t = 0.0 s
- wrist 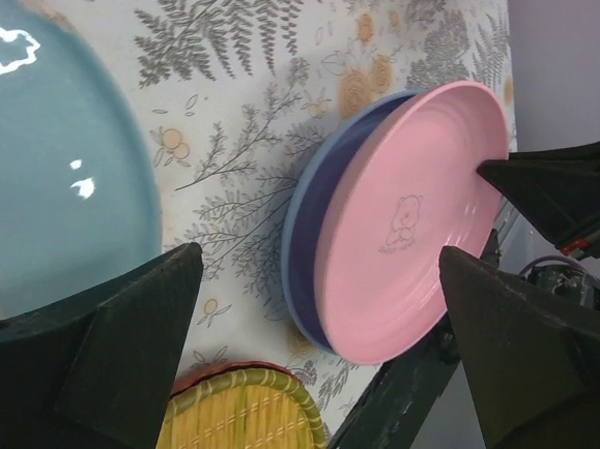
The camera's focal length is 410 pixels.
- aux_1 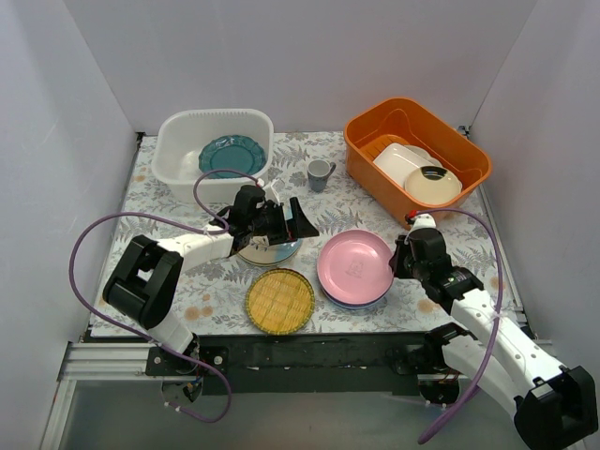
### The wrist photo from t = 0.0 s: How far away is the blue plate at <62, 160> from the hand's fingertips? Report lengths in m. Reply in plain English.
Distance is 0.100 meters.

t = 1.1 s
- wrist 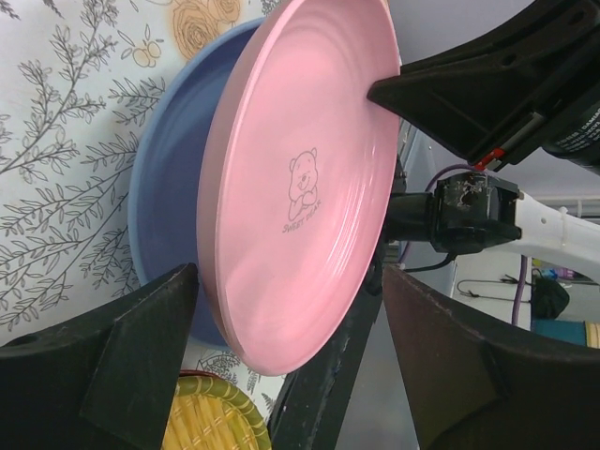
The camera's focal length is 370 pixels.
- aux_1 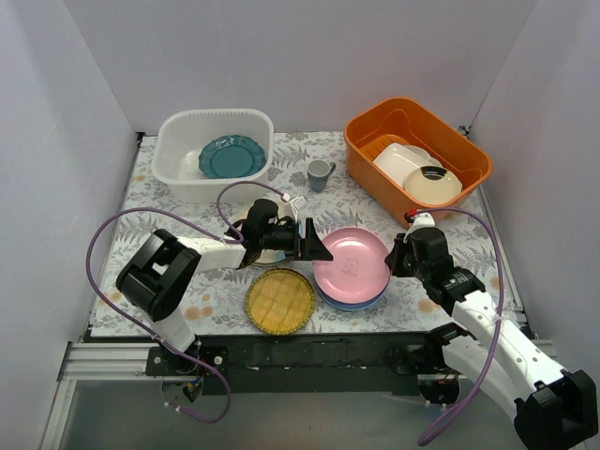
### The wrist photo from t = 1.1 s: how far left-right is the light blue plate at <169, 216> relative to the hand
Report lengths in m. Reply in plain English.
0.064 meters left.

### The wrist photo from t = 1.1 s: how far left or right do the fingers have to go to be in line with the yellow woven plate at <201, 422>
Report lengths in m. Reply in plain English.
0.049 meters left or so.

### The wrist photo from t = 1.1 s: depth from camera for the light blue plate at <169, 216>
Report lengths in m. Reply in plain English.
I'd say 0.194 meters.

